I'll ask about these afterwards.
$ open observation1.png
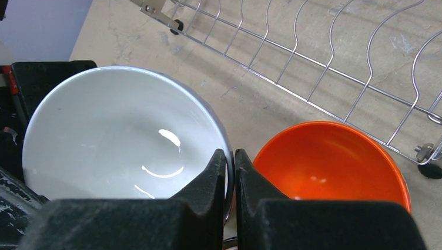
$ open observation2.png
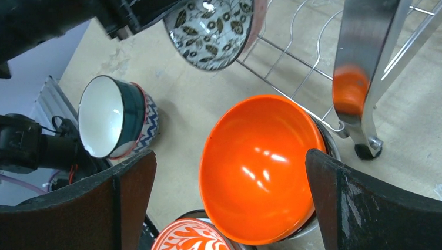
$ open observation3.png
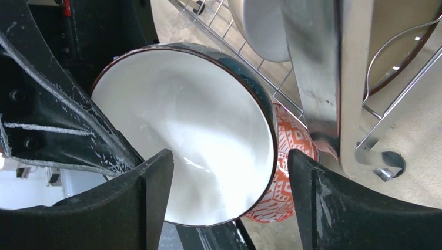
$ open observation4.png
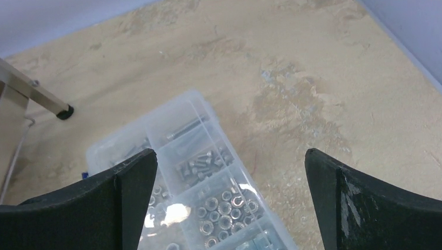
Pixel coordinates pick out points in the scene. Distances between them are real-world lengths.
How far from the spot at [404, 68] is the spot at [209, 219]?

Roughly 262 mm.

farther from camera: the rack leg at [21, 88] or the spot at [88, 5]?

The spot at [88, 5].

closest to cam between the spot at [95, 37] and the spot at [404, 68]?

The spot at [404, 68].

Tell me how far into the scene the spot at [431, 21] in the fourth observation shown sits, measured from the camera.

Roughly 269 mm.

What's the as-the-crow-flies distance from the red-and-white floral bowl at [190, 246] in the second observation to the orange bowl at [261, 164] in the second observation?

Roughly 124 mm.

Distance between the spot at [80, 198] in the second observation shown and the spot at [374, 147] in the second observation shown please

Roughly 183 mm.

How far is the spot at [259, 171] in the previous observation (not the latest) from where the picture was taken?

Roughly 143 mm.

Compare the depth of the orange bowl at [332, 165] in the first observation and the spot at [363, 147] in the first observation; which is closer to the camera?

The spot at [363, 147] in the first observation.

